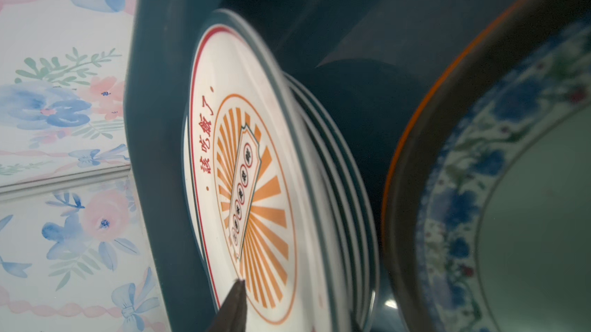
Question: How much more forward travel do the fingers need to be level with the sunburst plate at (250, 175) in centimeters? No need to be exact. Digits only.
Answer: 5

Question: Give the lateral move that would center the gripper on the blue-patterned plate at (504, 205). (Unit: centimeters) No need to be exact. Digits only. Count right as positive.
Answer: 6

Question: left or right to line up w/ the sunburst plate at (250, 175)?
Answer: left

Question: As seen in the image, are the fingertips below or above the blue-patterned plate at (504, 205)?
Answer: below

